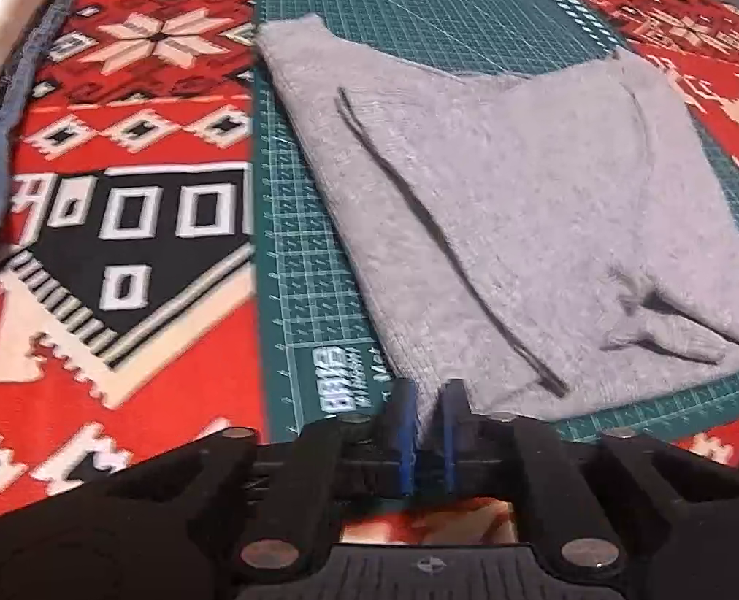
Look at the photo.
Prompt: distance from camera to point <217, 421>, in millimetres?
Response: 169 millimetres

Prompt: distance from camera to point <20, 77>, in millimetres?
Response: 239 millimetres

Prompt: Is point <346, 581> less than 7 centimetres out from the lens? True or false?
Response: true

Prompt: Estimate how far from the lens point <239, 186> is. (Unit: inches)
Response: 9.1 inches

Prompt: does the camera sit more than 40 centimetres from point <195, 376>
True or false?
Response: false

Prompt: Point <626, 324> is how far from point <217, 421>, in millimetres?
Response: 152 millimetres

